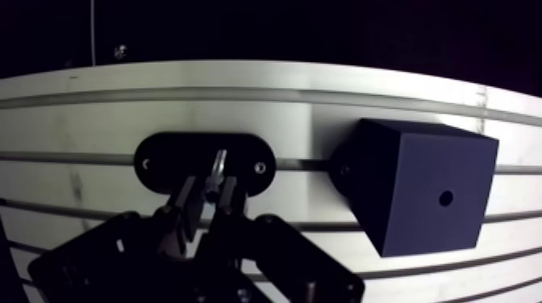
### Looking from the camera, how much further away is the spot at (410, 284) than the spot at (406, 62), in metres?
Depth difference is 0.047 m.

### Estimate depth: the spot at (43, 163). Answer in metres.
Approximately 0.223 m.

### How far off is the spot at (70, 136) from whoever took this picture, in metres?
It's about 0.218 m away.

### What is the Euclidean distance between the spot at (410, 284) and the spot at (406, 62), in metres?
Roughly 0.201 m in a straight line.

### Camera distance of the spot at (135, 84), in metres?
The camera is 0.209 m from the spot at (135, 84).

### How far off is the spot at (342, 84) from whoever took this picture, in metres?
It's 0.212 m away.

